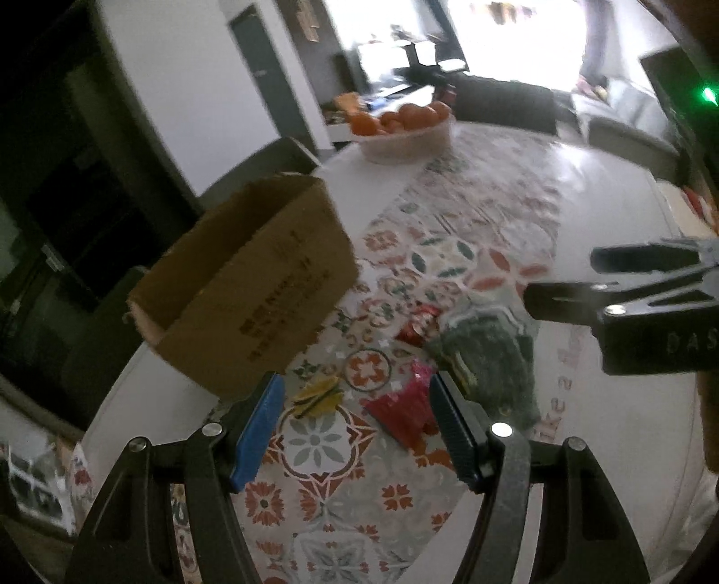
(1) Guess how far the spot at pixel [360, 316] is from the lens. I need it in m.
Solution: About 0.331 m.
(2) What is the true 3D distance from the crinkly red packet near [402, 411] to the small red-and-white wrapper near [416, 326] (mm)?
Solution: Approximately 91 mm.
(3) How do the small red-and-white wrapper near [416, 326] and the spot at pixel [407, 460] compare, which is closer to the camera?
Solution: That's the spot at pixel [407, 460].
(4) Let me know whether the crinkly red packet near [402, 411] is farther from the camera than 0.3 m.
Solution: no
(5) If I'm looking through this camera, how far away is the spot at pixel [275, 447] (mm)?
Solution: Approximately 254 mm.
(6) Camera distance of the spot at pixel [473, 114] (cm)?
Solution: About 78.5 cm.
